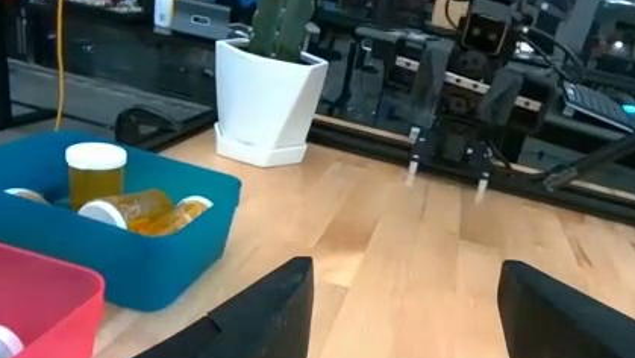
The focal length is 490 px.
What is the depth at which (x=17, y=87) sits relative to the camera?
3425 millimetres

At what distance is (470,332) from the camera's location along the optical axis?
1.290ft

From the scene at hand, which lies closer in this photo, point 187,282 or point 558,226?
point 187,282

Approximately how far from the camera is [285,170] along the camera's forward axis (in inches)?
26.26

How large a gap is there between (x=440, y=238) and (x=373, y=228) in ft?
0.257

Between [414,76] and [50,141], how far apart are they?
1.221ft

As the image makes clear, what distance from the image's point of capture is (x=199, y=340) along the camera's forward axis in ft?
0.225

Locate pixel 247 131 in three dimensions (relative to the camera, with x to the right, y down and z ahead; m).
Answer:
(-0.089, -0.061, 0.654)

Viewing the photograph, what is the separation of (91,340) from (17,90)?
3.631 metres

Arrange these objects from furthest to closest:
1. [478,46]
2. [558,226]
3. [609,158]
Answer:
1. [609,158]
2. [558,226]
3. [478,46]

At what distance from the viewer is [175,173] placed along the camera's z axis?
46.8 cm

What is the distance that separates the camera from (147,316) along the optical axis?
0.358 metres

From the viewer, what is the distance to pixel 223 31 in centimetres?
210.1

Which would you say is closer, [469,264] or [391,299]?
[391,299]

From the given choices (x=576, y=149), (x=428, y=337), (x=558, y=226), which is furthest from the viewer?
(x=576, y=149)

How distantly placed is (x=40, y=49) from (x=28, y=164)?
3.696 meters

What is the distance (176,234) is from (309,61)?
0.395 meters

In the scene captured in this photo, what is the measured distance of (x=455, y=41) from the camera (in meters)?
0.547

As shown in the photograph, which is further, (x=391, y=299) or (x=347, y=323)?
(x=391, y=299)

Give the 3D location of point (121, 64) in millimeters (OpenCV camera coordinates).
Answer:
(-1354, -794, 3590)

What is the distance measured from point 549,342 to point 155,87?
3747 millimetres

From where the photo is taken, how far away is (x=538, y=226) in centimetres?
63.0

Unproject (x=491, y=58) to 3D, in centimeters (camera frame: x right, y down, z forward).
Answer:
(19.5, -13.4, 53.6)
